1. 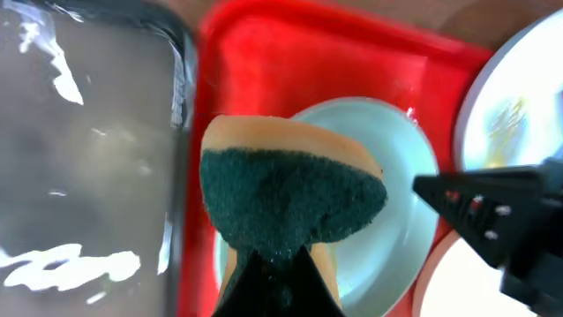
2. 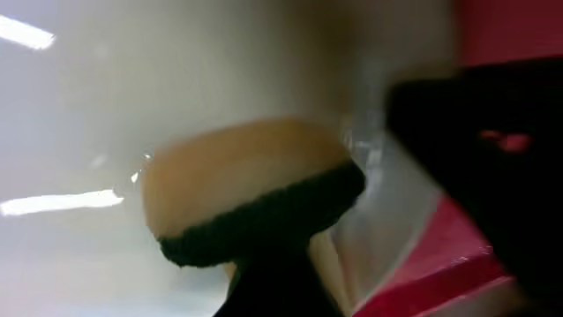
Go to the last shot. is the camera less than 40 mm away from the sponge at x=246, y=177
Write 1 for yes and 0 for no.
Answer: 0
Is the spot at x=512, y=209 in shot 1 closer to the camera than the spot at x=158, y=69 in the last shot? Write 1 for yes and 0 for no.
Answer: 0
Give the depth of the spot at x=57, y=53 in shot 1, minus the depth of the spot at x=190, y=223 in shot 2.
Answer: 80 mm.
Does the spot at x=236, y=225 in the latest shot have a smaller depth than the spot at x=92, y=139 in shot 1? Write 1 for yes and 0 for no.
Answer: 1
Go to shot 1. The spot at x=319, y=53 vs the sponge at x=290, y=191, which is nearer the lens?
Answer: The sponge at x=290, y=191.
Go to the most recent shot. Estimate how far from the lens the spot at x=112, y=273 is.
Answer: 91 mm.
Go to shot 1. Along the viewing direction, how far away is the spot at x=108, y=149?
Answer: 185 mm.
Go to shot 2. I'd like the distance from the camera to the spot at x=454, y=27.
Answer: 89 mm.
